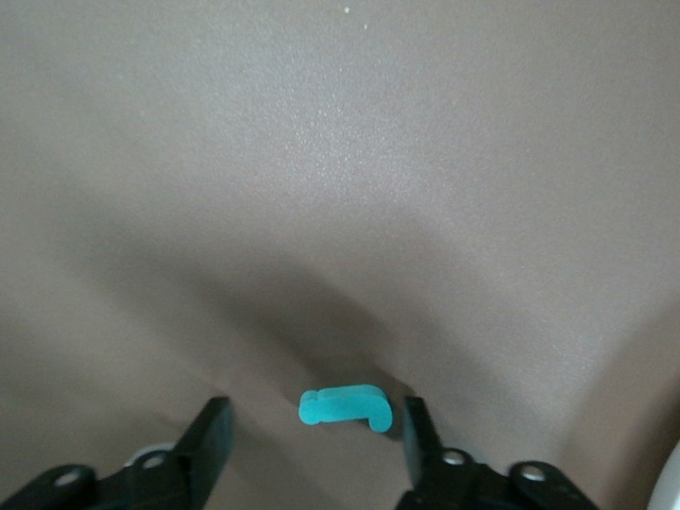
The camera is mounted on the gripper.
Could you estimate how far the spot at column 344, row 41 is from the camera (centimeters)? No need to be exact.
Approximately 14 cm
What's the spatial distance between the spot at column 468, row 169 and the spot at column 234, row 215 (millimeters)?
Approximately 83 mm
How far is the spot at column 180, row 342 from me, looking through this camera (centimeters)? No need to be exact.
Approximately 15 cm
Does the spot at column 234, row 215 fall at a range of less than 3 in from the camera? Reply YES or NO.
NO
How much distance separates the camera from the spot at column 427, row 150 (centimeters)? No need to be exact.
Approximately 14 cm
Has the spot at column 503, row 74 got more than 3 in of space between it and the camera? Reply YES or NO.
YES
